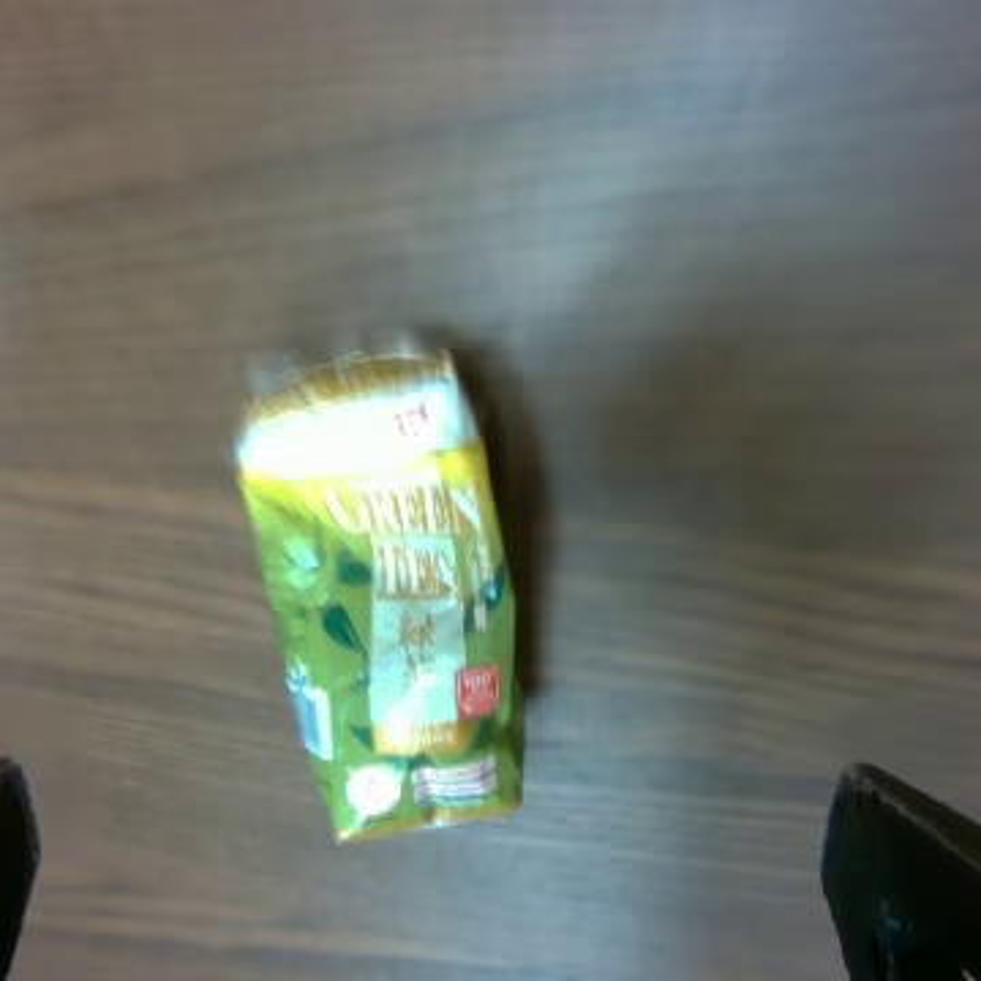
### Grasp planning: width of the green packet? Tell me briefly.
Looks like 0.061 m.

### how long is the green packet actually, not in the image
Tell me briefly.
Maybe 0.126 m.

